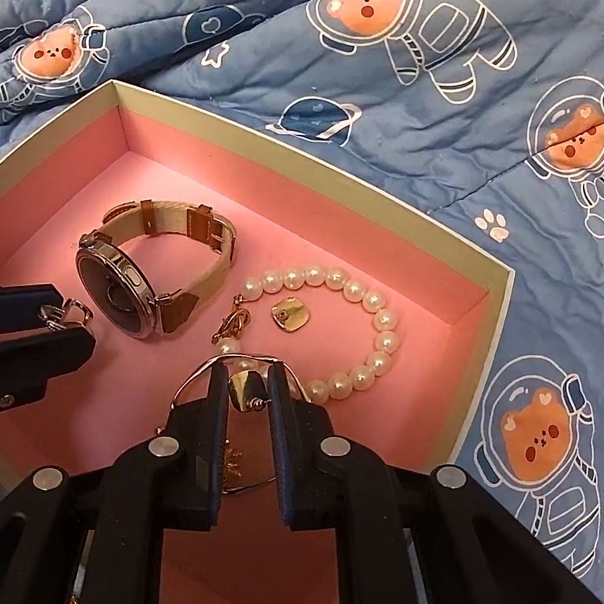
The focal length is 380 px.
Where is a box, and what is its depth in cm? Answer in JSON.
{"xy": [247, 591], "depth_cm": 10.0}
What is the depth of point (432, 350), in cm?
14.7
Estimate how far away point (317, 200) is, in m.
0.149
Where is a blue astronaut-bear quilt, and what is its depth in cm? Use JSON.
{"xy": [533, 77], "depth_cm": 13.9}
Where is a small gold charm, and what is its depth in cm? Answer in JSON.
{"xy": [293, 314], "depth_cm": 15.3}
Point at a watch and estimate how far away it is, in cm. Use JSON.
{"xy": [117, 284], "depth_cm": 12.6}
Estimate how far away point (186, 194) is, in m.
0.187
